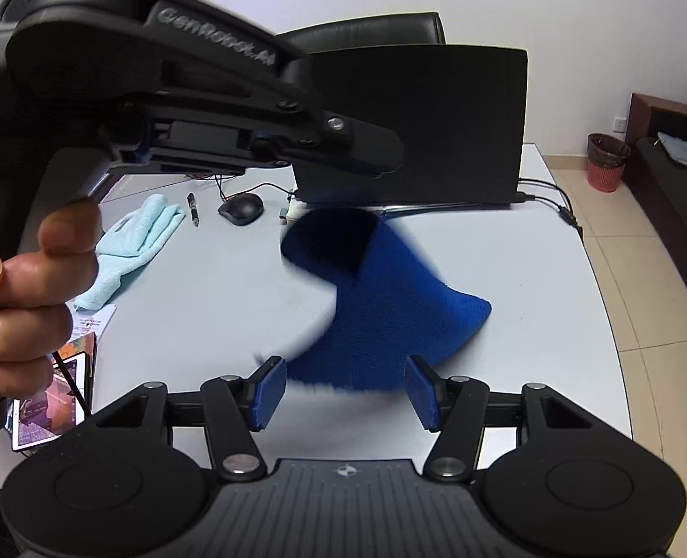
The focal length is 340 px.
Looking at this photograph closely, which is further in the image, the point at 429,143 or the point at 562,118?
the point at 562,118

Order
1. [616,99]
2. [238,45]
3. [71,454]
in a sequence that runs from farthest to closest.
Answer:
[616,99] → [238,45] → [71,454]

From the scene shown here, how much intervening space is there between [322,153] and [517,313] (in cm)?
29.6

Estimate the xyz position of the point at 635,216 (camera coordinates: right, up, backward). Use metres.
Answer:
(1.487, 0.319, -1.301)

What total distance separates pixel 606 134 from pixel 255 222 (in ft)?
6.239

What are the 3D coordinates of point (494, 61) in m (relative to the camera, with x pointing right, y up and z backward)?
(0.168, 0.241, -0.308)

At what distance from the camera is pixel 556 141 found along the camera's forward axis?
1.558 meters

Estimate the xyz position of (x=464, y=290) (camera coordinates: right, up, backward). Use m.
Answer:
(0.135, -0.013, -0.375)

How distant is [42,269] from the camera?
77mm

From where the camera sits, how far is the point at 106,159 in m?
0.088

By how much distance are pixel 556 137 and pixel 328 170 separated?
1.723 m

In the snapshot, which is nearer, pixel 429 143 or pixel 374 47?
pixel 374 47

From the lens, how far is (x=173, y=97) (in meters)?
0.081

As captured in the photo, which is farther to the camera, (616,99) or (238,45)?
(616,99)

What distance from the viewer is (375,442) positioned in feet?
0.933

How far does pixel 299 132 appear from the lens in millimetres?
108

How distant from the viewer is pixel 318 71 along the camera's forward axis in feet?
1.171

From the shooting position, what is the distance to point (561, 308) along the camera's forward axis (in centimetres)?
32.5

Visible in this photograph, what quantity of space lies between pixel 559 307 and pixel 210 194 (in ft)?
2.134

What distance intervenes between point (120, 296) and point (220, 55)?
23.00 inches

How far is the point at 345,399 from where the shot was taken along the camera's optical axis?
1.051 ft

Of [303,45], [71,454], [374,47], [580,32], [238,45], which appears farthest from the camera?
[580,32]

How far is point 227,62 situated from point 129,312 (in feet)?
1.751
